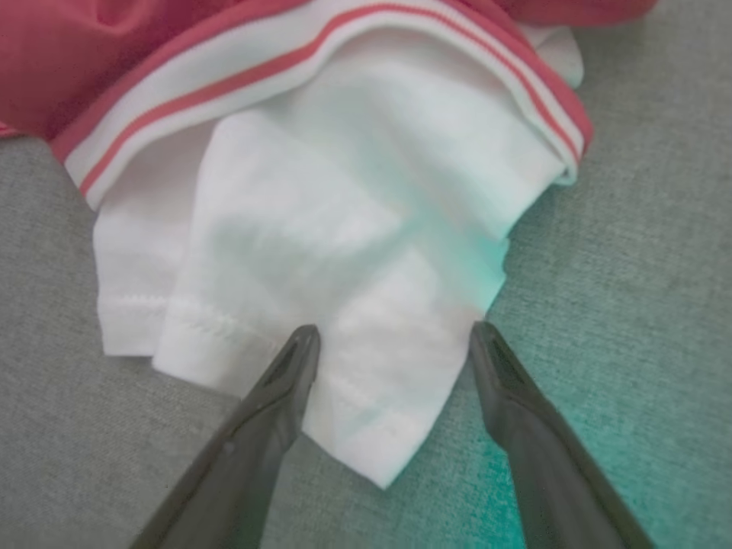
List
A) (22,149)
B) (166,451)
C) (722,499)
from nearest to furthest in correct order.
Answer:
(722,499), (166,451), (22,149)

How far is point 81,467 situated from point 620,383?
15.7cm

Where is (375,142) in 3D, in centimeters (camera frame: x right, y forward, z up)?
(0.3, 9.9, 3.3)

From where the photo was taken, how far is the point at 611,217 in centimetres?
10.1

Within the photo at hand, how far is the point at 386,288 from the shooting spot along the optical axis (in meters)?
0.100

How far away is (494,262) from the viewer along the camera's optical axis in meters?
0.098

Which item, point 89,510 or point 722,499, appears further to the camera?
point 89,510

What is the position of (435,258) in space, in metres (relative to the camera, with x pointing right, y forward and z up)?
(0.019, 0.100, 0.004)

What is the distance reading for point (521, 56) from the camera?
0.285ft

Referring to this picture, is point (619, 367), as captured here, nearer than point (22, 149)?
Yes

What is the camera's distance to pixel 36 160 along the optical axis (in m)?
0.141

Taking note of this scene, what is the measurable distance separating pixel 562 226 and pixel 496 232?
0.028 metres

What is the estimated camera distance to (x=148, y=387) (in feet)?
0.369

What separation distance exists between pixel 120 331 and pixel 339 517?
8.2 cm

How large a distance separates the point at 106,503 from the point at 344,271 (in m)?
0.101

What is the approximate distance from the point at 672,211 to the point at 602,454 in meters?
0.069

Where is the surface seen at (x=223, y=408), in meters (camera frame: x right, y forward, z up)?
(-0.040, 0.107, -0.038)

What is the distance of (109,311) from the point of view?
0.112 metres

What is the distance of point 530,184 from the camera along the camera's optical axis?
0.086 metres

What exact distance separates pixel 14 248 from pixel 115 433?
0.249ft

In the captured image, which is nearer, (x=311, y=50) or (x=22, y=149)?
(x=311, y=50)

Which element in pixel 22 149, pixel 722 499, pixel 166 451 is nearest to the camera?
pixel 722 499

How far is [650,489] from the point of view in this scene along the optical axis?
8.3cm
